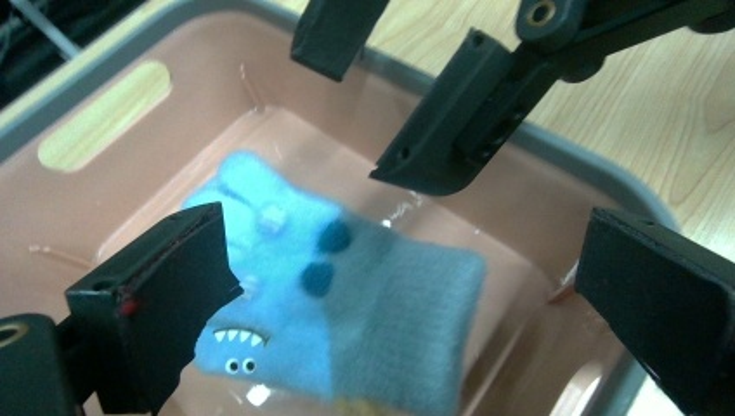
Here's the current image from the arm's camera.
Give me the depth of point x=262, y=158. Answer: Approximately 0.260 metres.
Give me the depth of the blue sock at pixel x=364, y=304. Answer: Approximately 0.136 metres.
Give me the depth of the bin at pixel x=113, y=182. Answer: Approximately 0.231 metres.
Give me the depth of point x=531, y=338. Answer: Approximately 0.184 metres.
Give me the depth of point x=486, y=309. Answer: Approximately 0.194 metres.
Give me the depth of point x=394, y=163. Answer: Approximately 0.086 metres.
